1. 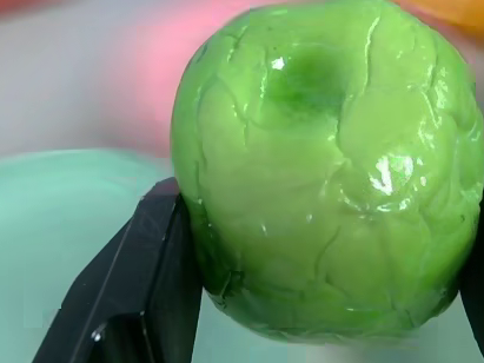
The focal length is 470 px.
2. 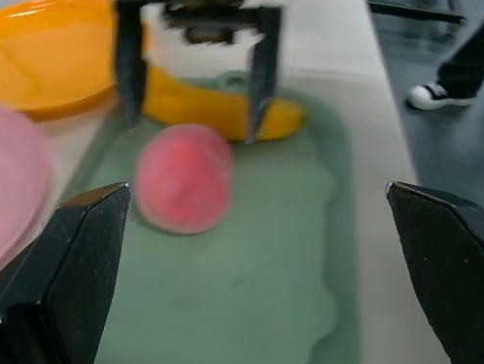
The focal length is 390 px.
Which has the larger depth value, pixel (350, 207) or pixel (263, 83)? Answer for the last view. pixel (350, 207)
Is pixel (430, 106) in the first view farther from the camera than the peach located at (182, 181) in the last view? no
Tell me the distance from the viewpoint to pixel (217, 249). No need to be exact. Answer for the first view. 76 mm
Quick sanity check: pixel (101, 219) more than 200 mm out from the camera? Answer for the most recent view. no
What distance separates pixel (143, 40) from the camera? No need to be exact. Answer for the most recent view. 240 mm
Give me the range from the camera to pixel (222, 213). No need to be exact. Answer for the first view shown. 72 mm
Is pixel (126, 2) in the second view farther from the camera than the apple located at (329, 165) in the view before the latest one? yes
